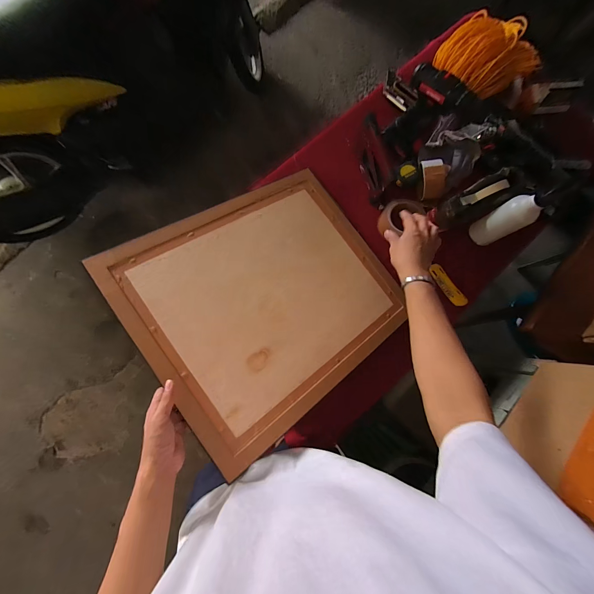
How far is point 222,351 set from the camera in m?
0.54

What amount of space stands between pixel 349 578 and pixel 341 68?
2.14 m

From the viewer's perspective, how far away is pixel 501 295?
1431mm

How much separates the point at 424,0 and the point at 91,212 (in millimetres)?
2103

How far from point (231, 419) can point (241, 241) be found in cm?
35.4

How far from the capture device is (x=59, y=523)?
1.31m

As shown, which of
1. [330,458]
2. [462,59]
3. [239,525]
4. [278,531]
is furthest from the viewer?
[462,59]

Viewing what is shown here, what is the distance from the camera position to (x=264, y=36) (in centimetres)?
162.4

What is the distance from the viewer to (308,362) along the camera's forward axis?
57.9 centimetres

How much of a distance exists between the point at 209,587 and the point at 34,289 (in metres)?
1.66

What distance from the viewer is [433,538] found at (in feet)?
0.81

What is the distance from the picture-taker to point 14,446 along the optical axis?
1264 mm

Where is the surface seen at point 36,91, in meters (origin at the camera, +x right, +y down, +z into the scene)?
(-0.857, -0.677, 0.925)

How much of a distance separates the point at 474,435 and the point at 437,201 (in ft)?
2.16

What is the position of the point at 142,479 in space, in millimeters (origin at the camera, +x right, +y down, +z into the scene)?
(-209, 248, 382)

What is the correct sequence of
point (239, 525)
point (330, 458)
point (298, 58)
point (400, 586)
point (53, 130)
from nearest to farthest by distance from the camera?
point (400, 586) < point (239, 525) < point (330, 458) < point (53, 130) < point (298, 58)

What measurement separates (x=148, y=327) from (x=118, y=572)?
32.3cm

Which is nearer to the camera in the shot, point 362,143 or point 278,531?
point 278,531

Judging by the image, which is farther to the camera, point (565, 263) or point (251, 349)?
point (565, 263)

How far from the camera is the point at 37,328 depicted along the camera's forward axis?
135.5 centimetres

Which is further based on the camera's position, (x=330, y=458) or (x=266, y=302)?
(x=266, y=302)

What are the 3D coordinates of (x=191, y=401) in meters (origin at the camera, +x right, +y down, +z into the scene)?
(-0.181, 0.178, 0.480)

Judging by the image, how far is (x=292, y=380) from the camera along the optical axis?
557 mm
